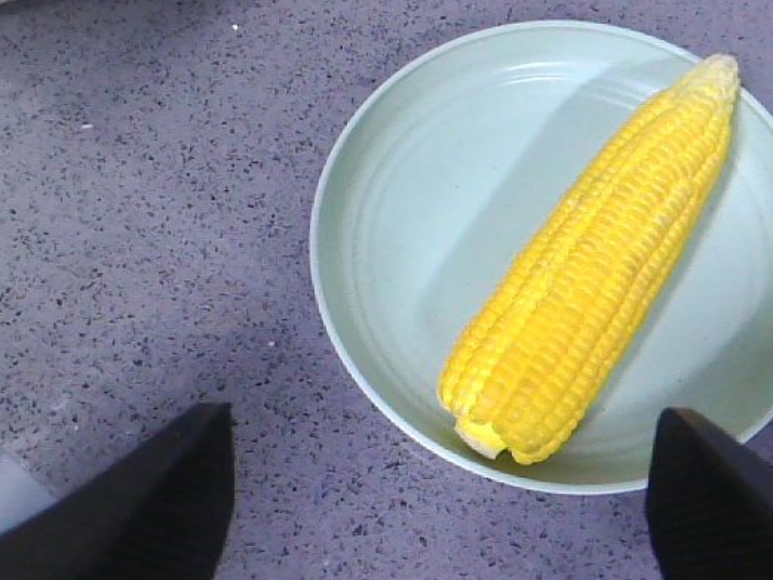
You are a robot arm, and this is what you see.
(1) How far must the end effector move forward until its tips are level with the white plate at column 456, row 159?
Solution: About 21.1 cm.
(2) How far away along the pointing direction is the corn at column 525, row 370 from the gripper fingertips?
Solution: About 11.1 cm.
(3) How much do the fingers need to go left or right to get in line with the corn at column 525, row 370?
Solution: 2.6 cm right.
